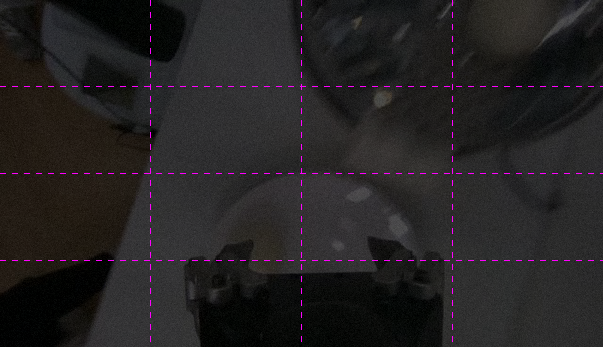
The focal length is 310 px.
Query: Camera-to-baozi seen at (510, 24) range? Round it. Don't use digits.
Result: eleven inches
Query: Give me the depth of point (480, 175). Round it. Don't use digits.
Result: nineteen inches
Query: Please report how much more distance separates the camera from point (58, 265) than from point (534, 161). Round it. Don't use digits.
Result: twenty-seven inches
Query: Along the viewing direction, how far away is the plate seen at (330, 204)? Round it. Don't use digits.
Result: eighteen inches
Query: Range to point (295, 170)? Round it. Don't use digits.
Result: eighteen inches
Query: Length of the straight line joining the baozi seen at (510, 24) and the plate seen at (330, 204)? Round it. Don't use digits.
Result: eleven inches
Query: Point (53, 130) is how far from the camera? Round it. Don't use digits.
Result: forty-six inches
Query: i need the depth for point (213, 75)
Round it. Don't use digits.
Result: eighteen inches
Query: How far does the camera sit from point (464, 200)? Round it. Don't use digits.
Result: nineteen inches
